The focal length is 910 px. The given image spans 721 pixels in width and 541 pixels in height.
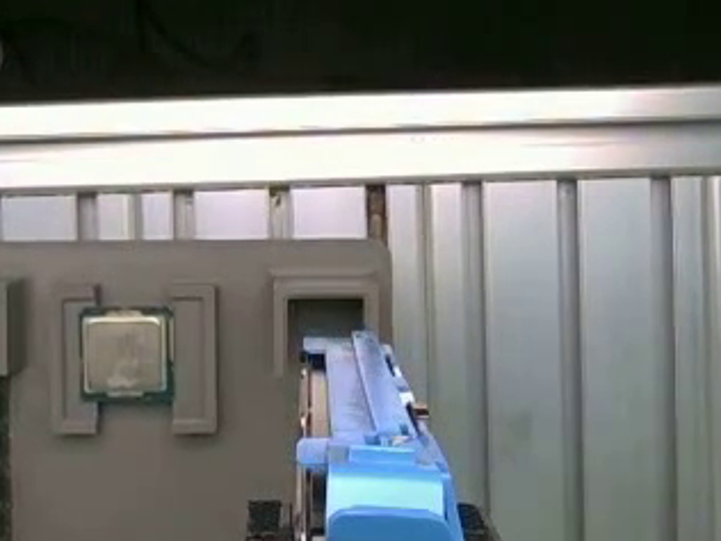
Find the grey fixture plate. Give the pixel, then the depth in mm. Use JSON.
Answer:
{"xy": [138, 512], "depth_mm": 373}

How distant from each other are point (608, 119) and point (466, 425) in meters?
0.14

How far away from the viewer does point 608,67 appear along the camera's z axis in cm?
120.7

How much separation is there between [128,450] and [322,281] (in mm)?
107

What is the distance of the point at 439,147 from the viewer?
37.4 cm

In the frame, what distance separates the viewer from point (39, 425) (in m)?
0.36

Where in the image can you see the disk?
[366, 432]

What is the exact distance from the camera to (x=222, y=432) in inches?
14.56

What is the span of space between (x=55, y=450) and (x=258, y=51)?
88.0cm

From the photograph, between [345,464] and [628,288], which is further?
[628,288]

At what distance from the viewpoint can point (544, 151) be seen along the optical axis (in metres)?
0.38

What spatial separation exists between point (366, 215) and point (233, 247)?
56mm

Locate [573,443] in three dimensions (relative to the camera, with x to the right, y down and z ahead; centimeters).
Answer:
(8.9, 7.2, 38.9)

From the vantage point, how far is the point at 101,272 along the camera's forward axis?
0.36 m

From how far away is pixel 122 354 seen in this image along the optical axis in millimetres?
353

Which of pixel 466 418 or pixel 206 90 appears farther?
pixel 206 90

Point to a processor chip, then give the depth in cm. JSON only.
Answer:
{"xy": [126, 359], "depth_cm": 35.3}

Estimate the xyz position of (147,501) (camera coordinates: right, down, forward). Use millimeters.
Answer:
(-87, 93, 372)

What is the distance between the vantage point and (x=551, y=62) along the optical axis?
3.936 ft

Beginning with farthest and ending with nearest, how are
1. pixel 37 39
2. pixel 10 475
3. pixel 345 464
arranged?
pixel 37 39 > pixel 10 475 > pixel 345 464
